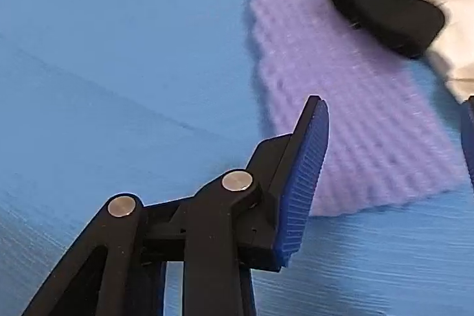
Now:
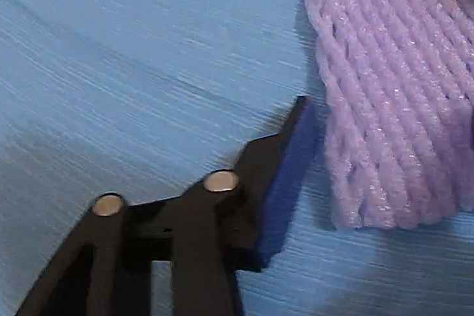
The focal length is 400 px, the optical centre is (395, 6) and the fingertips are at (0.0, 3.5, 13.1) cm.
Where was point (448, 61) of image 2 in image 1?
[362, 106]
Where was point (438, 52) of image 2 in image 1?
[355, 99]
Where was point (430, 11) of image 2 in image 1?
[349, 70]
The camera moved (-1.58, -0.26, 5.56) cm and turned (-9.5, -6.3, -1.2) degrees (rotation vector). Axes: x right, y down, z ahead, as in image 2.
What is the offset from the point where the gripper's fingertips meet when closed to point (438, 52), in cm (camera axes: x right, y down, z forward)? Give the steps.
In image 1: (355, 99)
Lens distortion: too large to triangulate
Estimated depth: about 14.0 cm
Right of the camera = (x - centre x) * depth / focal length = (438 - 395) * 14.0 / 400 = 1.5 cm
Down from the camera = (y - centre y) * depth / focal length = (52 - 6) * 14.0 / 400 = 1.6 cm
From the fingertips = (right, down, depth) - fingertips = (1.5, 1.6, 14.0) - (0.0, 3.5, 13.1) = (1.5, -1.9, 0.9) cm
Would the fingertips close on that exact spot? maybe
